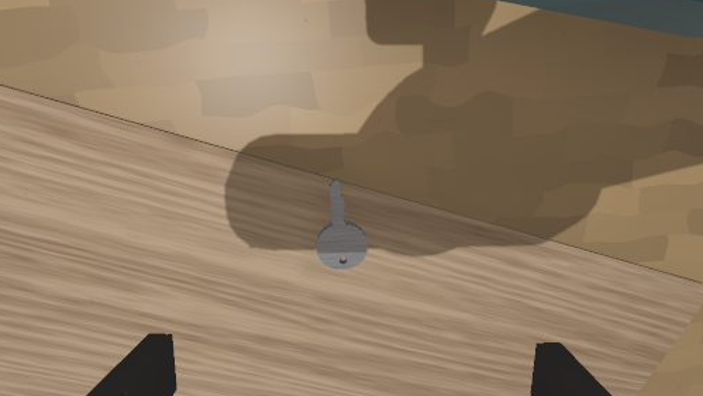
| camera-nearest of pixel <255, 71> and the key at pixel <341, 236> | pixel <255, 71> |
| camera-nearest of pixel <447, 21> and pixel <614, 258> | pixel <447, 21> |
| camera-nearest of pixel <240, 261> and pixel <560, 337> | pixel <240, 261> |
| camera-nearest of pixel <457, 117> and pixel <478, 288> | pixel <457, 117> |
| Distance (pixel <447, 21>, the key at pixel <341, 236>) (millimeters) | 108 |
